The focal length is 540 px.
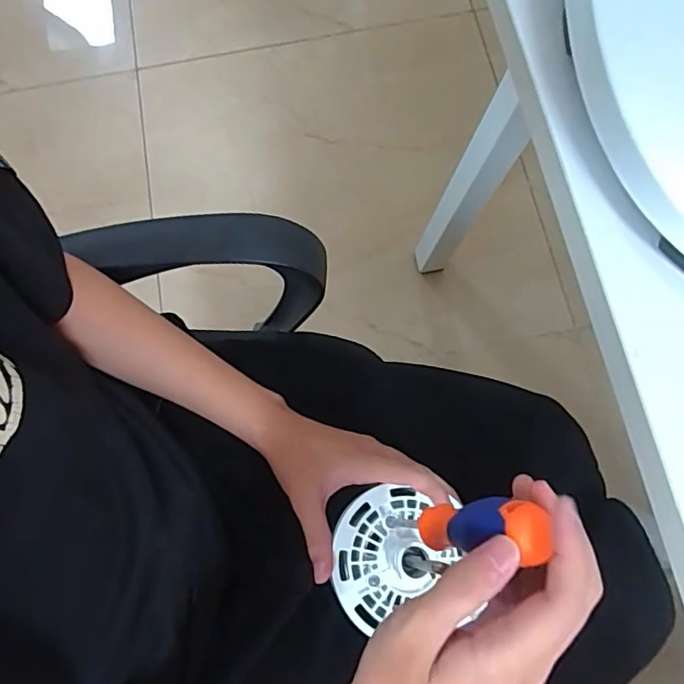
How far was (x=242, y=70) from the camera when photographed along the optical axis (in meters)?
1.24

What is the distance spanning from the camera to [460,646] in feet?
0.79

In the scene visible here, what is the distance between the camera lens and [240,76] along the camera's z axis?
4.026 feet

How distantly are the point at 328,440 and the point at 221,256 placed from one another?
0.654 feet

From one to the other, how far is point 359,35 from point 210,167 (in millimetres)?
507

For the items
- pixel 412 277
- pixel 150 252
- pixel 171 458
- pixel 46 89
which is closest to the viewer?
pixel 171 458

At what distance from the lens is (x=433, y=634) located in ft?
0.80

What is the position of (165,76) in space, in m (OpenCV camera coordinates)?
(-0.392, -0.589, 1.204)

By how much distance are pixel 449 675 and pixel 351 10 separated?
1.39 m

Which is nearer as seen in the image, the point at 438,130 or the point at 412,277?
the point at 412,277

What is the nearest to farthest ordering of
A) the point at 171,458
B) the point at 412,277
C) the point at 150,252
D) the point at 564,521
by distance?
the point at 564,521, the point at 171,458, the point at 150,252, the point at 412,277

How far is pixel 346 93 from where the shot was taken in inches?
48.56

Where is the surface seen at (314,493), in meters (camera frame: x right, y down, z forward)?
(-0.022, 0.121, 0.433)

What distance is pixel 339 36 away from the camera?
1.27m

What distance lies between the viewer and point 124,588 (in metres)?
0.35

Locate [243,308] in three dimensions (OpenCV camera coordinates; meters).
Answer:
(-0.208, -0.072, 1.143)

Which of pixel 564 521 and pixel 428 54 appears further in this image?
pixel 428 54

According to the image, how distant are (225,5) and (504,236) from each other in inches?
33.77

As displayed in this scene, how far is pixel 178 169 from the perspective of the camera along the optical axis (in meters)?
1.08

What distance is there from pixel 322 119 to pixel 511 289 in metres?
0.56

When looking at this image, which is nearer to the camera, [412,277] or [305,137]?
[412,277]

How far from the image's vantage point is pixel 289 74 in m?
1.25

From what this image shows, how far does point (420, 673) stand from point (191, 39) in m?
1.44
